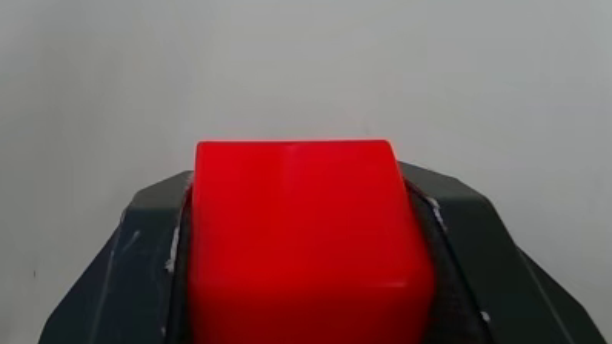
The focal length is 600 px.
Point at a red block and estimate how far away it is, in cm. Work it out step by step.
Position in the image: (311, 272)
Edges: (189, 278), (430, 274)
Size in the image = sqrt((430 - 189)^2 + (278 - 274)^2) = 241 px
Physical size: about 2.8 cm
Distance = focal length * physical size / size in the image = 600 * 2.8 / 241 = 7.0 cm
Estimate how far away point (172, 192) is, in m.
0.082
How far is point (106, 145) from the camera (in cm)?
12.6
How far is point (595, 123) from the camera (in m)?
0.120
